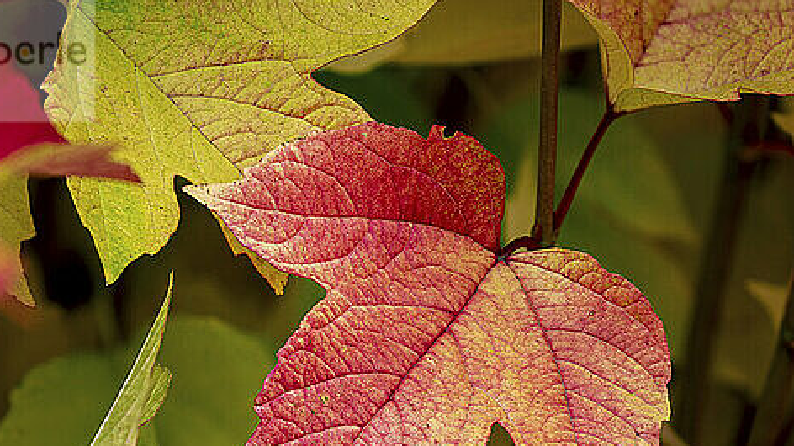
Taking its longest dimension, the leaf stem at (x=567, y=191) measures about 3.6 cm.
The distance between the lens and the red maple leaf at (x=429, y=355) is 26.7 cm.
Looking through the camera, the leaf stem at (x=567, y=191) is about 28.8 cm away.
